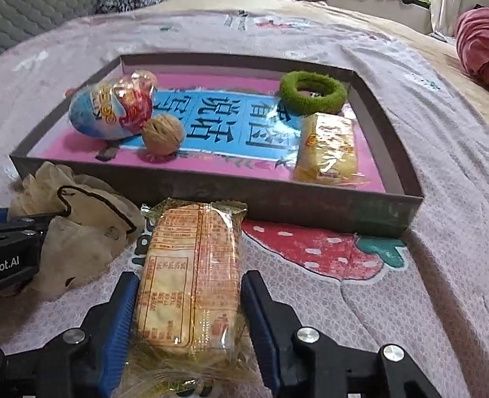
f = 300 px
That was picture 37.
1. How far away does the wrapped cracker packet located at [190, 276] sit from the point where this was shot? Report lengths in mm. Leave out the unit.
110
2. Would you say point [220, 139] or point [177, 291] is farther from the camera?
point [220, 139]
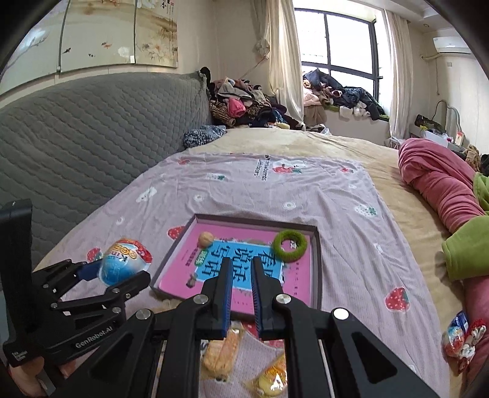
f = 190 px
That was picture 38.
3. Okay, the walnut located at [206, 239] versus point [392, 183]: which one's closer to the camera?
walnut located at [206, 239]
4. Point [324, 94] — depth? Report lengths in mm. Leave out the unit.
2064
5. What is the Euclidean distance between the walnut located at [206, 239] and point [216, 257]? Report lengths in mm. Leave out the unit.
46
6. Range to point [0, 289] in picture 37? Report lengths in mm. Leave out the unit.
78
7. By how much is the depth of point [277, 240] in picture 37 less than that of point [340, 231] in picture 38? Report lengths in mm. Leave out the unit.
242
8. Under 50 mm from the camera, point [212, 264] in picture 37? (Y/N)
N.
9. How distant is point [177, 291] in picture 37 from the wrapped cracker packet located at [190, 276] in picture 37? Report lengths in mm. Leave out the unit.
8
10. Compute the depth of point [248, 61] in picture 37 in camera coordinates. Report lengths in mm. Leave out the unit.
337
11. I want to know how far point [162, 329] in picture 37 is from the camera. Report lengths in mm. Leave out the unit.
92
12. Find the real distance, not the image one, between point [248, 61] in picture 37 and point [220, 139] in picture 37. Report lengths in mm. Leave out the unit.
152
